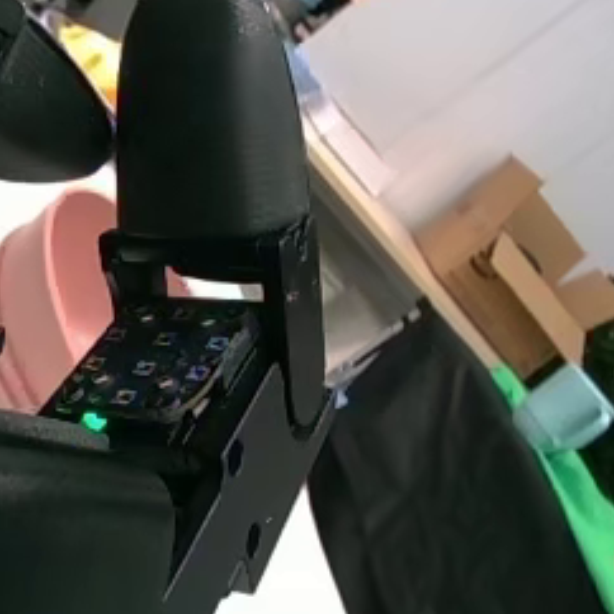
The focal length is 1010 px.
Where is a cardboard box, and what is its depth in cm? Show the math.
Pixel: (501, 247)
Opposite edges: (464, 197), (582, 347)
Size in the image = sqrt((582 - 464)^2 + (347 - 197)^2) = 191 px
True size ≈ 39.7 cm
Distance from the camera = focal length * true size / size in the image = 1010 * 39.7 / 191 = 209.9 cm
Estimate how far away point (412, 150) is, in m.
2.180
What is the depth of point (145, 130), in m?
0.129
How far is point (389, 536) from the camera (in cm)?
102.2
